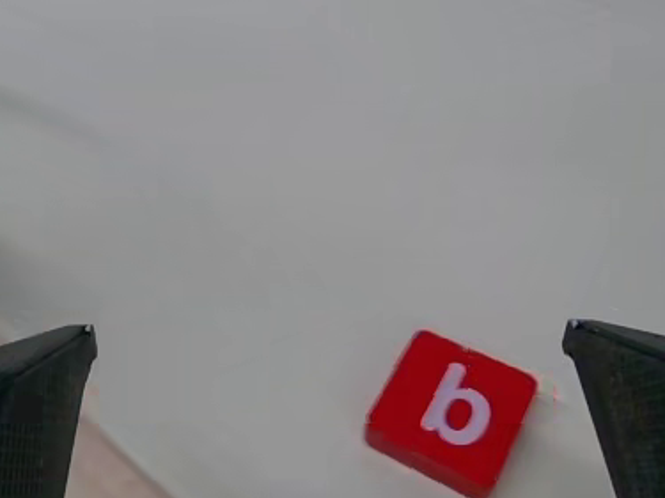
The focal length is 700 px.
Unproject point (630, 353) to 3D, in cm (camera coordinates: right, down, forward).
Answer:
(3.7, 1.3, 9.2)

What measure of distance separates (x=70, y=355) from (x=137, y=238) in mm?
124

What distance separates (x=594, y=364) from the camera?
0.332ft

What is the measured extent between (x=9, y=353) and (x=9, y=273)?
0.427ft

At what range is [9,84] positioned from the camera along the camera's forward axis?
0.259m

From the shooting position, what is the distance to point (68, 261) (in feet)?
0.673

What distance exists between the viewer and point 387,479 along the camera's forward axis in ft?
0.548

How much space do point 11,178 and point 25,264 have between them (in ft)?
0.133

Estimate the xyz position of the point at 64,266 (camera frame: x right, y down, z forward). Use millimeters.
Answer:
(-80, 5, 204)

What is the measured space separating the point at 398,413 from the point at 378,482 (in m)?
0.017

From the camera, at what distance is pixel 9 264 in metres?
0.203

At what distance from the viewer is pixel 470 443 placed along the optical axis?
16.4 centimetres

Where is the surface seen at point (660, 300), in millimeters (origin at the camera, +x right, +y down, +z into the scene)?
(89, 14, 200)

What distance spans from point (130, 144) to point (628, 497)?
0.194 metres

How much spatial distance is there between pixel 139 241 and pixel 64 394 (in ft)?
0.417

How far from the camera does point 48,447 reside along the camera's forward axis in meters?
0.080

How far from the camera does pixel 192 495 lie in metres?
0.159

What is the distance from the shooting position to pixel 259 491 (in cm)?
16.3
